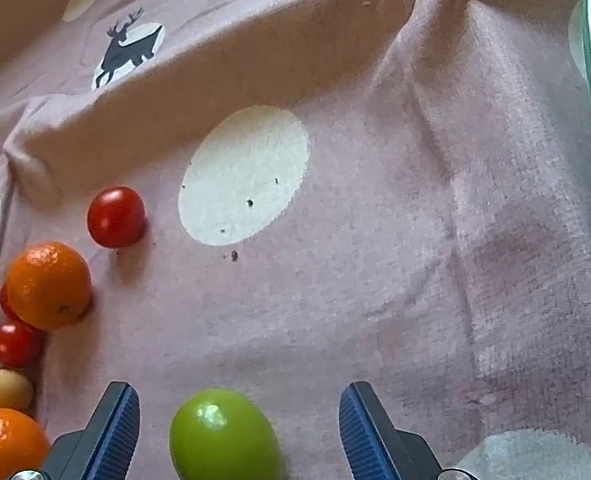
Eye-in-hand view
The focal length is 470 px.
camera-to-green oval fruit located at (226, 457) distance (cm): 12
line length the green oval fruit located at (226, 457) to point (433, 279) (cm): 8
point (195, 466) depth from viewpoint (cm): 12
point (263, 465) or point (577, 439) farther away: point (263, 465)
